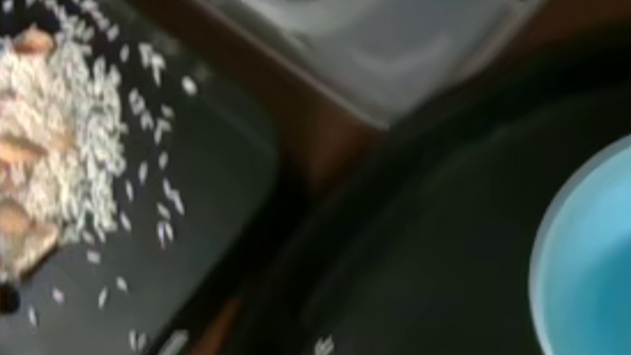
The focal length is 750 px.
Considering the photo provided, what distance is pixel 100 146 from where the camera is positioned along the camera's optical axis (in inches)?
13.56

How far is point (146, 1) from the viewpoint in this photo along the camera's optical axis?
1.182 ft

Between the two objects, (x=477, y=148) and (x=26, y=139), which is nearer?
(x=477, y=148)

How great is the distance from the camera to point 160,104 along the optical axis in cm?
34.0

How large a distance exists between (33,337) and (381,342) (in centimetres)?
15.9

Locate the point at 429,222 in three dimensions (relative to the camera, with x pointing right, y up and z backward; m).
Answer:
(0.043, -0.017, -0.278)

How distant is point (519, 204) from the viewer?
268mm

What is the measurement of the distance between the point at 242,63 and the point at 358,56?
0.182 ft

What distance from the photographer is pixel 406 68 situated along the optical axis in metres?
0.295

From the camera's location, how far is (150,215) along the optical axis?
1.072 ft

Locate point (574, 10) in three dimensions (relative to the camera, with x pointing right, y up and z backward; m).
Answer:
(0.098, 0.063, -0.283)

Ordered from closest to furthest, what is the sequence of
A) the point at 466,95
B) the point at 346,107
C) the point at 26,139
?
the point at 466,95
the point at 346,107
the point at 26,139

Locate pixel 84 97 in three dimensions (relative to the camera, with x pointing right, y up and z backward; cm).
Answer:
(-10.3, 3.5, -35.5)

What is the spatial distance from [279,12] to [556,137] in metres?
0.120

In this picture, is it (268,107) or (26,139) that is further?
(26,139)

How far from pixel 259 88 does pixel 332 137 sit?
4.2 cm

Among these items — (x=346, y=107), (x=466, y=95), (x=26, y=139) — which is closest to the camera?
(x=466, y=95)

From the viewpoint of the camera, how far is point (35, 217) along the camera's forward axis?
1.128 feet

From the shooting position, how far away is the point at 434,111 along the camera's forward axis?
0.274 m

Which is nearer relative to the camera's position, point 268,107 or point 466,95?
point 466,95

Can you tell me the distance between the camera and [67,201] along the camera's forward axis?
342 mm

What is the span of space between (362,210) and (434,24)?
79 mm

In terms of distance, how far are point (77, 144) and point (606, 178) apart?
242 millimetres
